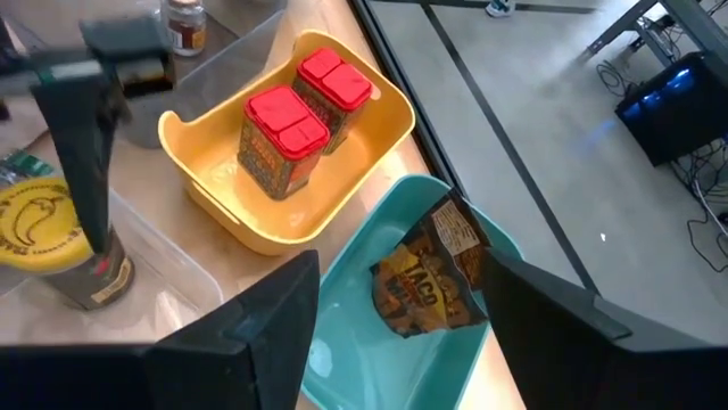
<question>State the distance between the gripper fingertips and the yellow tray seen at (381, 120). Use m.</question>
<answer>0.300 m</answer>
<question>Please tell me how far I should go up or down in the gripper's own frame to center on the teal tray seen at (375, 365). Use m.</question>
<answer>0.187 m down</answer>
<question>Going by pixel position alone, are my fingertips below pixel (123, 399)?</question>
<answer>no</answer>
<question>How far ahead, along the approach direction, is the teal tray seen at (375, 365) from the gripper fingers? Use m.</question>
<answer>0.154 m</answer>
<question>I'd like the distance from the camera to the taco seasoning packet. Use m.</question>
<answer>0.261 m</answer>
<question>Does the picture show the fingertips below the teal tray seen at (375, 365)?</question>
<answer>no</answer>
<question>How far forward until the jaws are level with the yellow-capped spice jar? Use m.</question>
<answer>0.063 m</answer>
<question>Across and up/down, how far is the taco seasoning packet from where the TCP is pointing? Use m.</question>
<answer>0.042 m to the right, 0.083 m down</answer>
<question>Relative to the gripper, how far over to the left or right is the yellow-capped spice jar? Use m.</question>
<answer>0.162 m to the left</answer>
